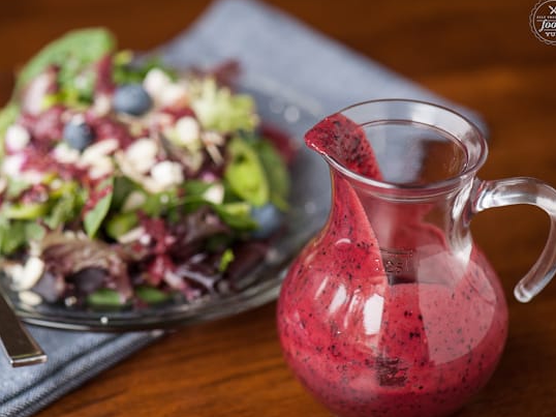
The additional distance from the camera to the mixed salad green at (x=115, y=178), beyond the pitcher handle at (x=546, y=204), is 10.7 cm.
The real-world distance between pixel (x=517, y=149) and pixel (x=182, y=261) is approximately 19.1 cm.
The real-world distance between the glass pitcher at (x=404, y=267) and the pitcher handle at (x=546, y=204) is approximately 5.5 cm.
The estimated depth of the glass pitcher from the camera is 46.7 cm.
